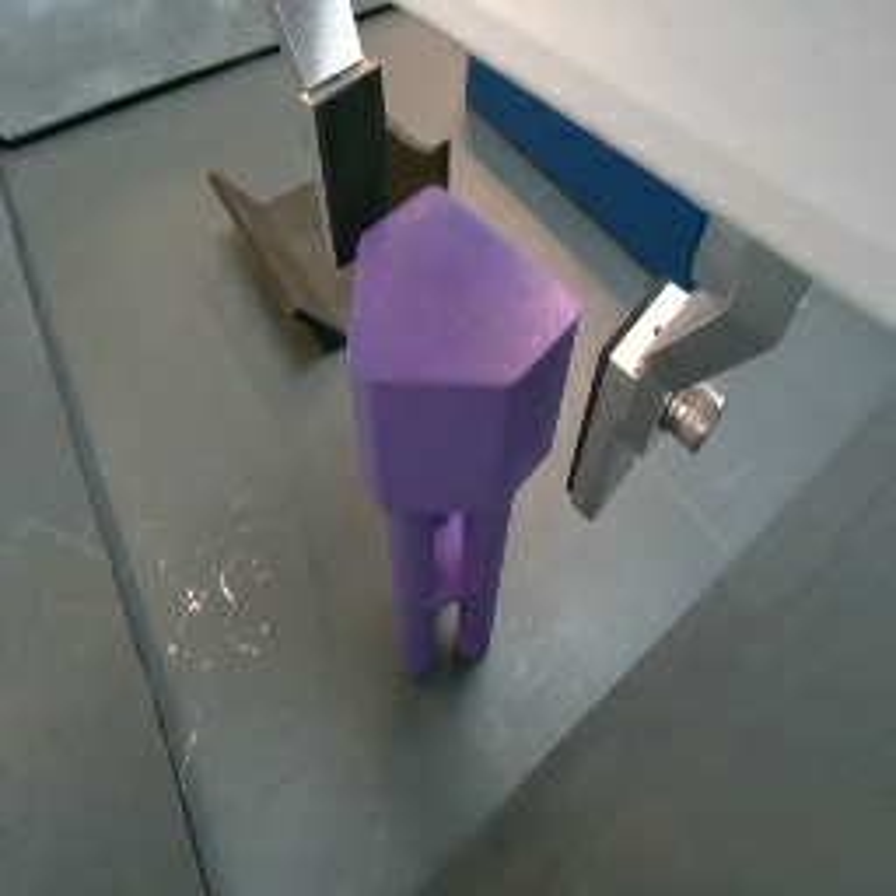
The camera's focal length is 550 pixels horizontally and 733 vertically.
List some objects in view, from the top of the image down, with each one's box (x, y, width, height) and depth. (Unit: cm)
1. blue box: [466, 60, 241, 230]; 34.2 cm
2. brown metal bracket: [210, 122, 242, 228]; 36.8 cm
3. purple plastic object: [346, 189, 232, 487]; 12.3 cm

